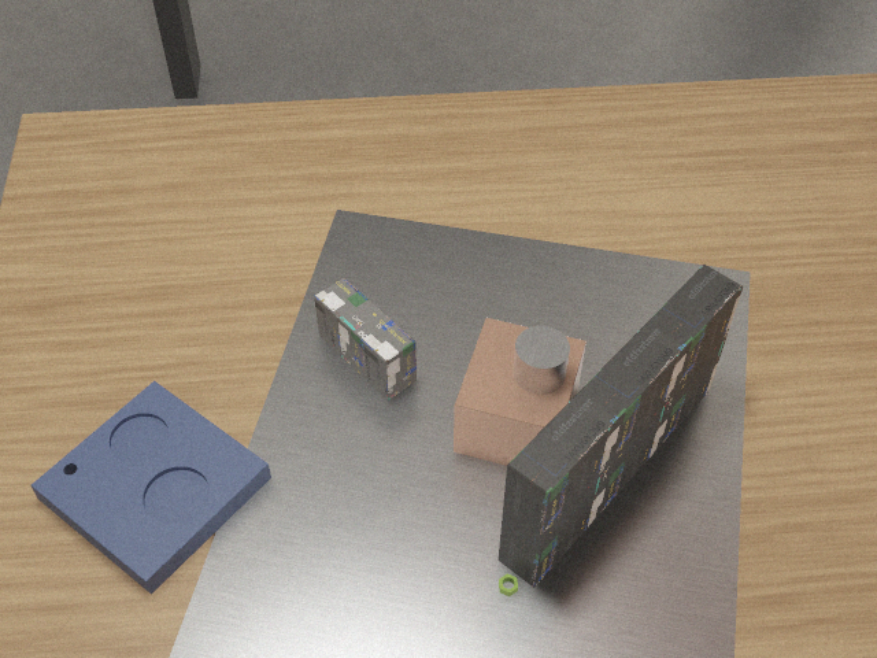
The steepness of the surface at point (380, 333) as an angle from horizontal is 0°.
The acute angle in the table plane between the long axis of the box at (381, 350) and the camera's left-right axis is 48°.
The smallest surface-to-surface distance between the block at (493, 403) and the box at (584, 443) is 1.2 cm.
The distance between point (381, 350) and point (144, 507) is 21.0 cm.
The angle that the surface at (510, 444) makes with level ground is 90°.
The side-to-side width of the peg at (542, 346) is 4.0 cm.
